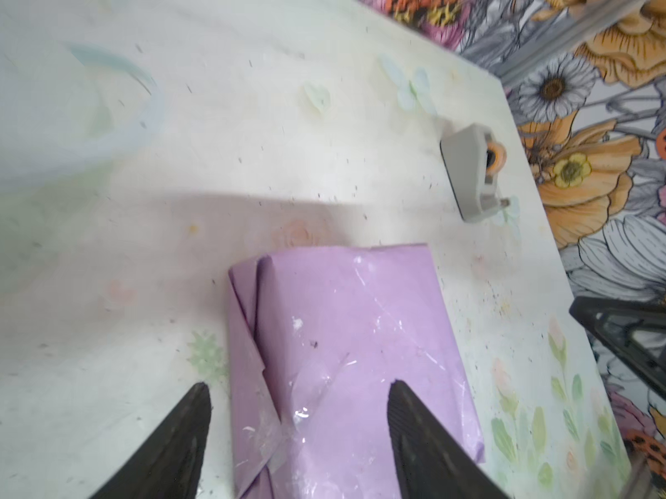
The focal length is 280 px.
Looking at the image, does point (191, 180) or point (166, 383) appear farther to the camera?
point (191, 180)

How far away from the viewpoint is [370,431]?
0.152 metres

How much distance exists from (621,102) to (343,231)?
63.2cm

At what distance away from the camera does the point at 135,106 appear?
0.187 meters

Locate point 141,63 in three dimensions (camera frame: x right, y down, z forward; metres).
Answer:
(-0.147, -0.134, 0.196)

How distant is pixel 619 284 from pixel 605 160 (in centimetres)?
21.9

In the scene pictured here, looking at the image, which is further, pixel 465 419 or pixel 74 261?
pixel 465 419

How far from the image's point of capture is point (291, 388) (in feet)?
0.434

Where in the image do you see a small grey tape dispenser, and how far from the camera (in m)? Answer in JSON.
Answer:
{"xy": [469, 173], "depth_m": 0.398}

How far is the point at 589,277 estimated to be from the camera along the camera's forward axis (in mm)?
619

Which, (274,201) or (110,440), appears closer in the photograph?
(110,440)

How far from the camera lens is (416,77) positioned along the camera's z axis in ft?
1.438

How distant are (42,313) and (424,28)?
0.649 meters

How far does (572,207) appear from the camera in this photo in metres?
0.629

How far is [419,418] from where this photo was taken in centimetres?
7.9

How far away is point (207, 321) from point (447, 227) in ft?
1.039

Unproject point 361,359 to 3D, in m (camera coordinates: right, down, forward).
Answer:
(0.014, 0.056, 0.158)

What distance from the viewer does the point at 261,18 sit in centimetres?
28.0
